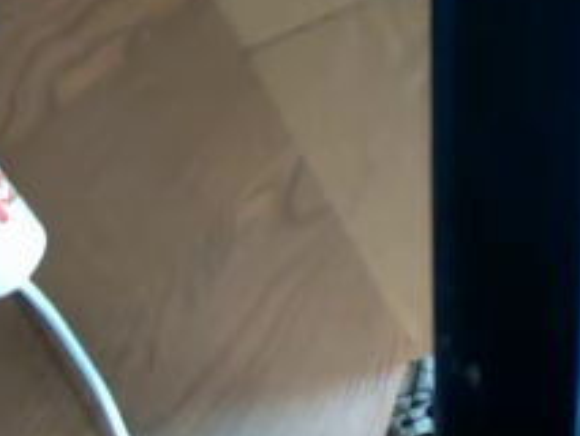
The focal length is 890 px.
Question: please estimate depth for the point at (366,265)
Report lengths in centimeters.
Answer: 100.9

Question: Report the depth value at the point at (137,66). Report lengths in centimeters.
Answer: 76.9

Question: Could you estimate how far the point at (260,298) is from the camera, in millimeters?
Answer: 811

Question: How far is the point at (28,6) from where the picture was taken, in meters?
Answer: 0.683

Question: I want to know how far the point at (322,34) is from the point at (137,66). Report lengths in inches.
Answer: 8.1

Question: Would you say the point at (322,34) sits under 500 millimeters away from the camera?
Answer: no

